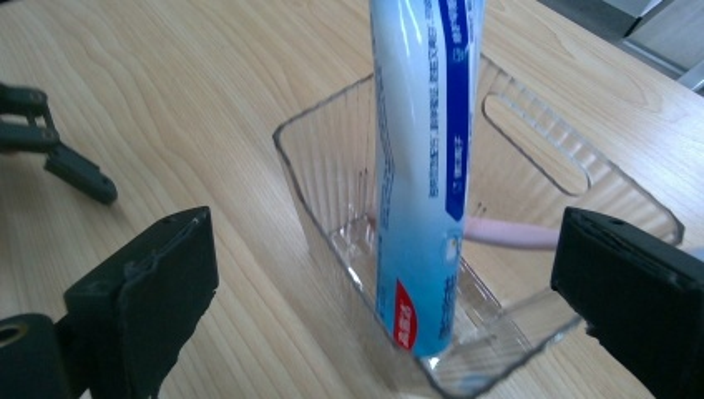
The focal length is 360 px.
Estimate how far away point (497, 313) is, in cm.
20.8
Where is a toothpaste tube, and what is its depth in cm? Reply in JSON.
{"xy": [425, 30], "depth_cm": 12.5}
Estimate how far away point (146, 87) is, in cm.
29.5
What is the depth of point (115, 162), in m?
0.257
